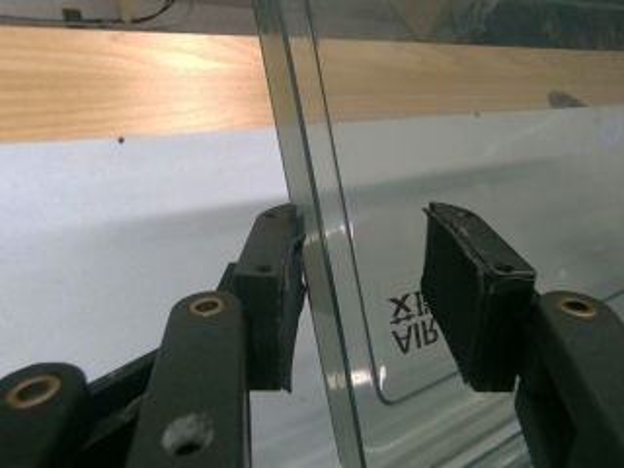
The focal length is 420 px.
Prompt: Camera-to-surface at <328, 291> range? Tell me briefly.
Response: Roughly 10.6 cm from the viewpoint.

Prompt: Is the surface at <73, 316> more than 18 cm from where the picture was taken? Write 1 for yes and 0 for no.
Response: 0

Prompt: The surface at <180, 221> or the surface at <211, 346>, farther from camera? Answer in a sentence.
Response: The surface at <180, 221> is farther.

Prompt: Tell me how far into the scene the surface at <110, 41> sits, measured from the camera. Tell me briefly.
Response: Approximately 22.7 cm.

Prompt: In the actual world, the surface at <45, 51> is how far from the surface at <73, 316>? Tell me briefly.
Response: roughly 15.4 cm

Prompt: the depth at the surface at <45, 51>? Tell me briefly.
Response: Roughly 20.9 cm from the viewpoint.

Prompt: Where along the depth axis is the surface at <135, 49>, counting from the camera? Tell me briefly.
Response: Somewhere near 22.9 cm.

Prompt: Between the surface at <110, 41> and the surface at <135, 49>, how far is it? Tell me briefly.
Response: Approximately 1.3 cm.

